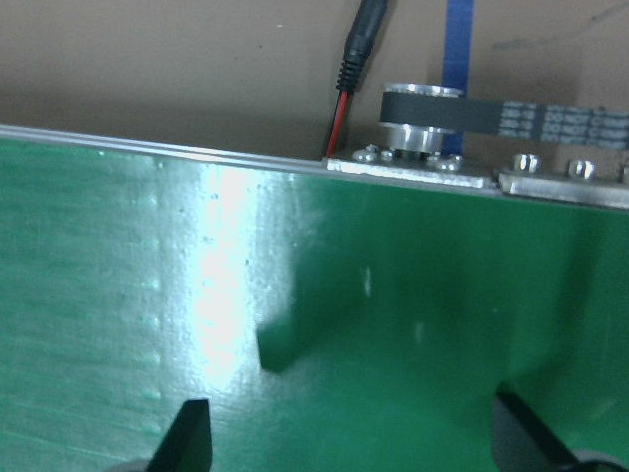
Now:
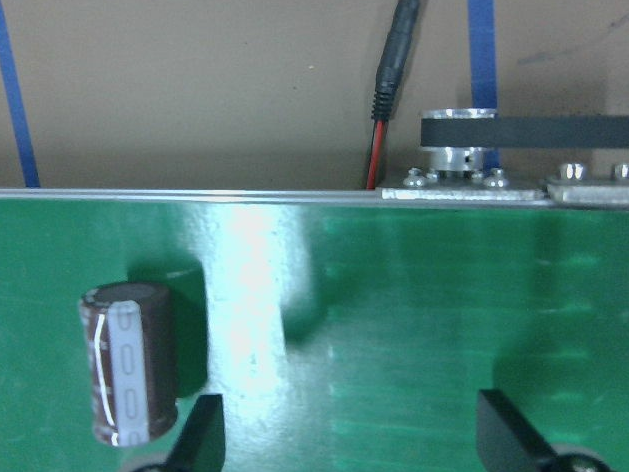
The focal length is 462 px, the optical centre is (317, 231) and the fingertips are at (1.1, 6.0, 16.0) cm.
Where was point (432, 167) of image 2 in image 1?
[390, 145]
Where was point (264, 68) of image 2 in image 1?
[230, 21]
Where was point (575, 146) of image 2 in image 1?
[533, 136]
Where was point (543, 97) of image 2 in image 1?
[514, 86]
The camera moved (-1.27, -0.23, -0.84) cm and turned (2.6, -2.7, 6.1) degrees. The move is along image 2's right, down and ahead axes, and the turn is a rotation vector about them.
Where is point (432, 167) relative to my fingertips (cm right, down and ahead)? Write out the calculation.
Match in image 1: (390, 145)
Lens distortion: small
Corrected for the turn = (390, 145) rotated by (-2.6, 2.7, -6.1) degrees = (403, 157)
Disparity in x = 403 − 432 = -29 px
Pixels from centre = 403 − 317 = 86 px
Depth = (focal length × move right − pixels from centre × move ahead) ÷ disparity = (462 × (-1.27) − 86 × (-0.84)) ÷ (-29) = (-586.74 − (-72.24)) ÷ (-29) = -514.5 ÷ (-29) = 17.7 cm
Right of the camera = (x − centre x) × depth ÷ focal length = (432 − 317) × 17.7 ÷ 462 = 4.4 cm
Down from the camera = (y − centre y) × depth ÷ focal length = (167 − 231) × 17.7 ÷ 462 = -2.5 cm
Offset = (right, down, depth) − fingertips = (4.4, -2.5, 17.7) − (1.1, 6.0, 16.0) = (3.3, -8.5, 1.7) cm
Between the fingers? no
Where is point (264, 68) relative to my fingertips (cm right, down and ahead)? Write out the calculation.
Match in image 1: (230, 21)
Lens distortion: small
Corrected for the turn = (230, 21) rotated by (-2.6, 2.7, -6.1) degrees = (234, 56)
Disparity in x = 234 − 264 = -30 px
Pixels from centre = 234 − 317 = -83 px
Depth = (focal length × move right − pixels from centre × move ahead) ÷ disparity = (462 × (-1.27) − (-83) × (-0.84)) ÷ (-30) = (-586.74 − 69.72) ÷ (-30) = -656.46 ÷ (-30) = 21.9 cm
Right of the camera = (x − centre x) × depth ÷ focal length = (264 − 317) × 21.9 ÷ 462 = -2.5 cm
Down from the camera = (y − centre y) × depth ÷ focal length = (68 − 231) × 21.9 ÷ 462 = -7.7 cm
Offset = (right, down, depth) − fingertips = (-2.5, -7.7, 21.9) − (1.1, 6.0, 16.0) = (-3.6, -13.7, 5.9) cm
Between the fingers? no
